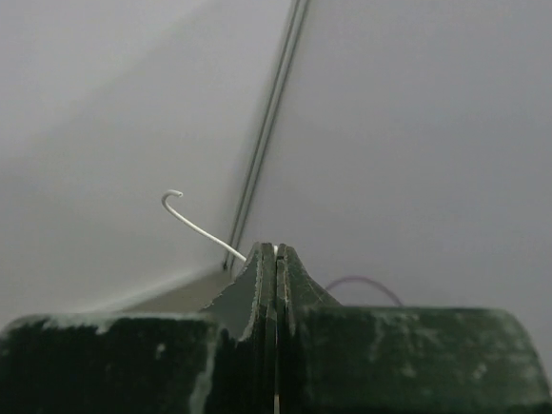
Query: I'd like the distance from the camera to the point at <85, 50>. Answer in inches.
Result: 23
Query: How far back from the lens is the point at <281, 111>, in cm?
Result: 94
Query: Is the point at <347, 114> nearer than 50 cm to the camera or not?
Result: no
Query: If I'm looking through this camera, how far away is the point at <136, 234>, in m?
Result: 0.84
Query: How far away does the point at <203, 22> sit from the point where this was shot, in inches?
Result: 28
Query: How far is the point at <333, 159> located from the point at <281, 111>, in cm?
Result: 19
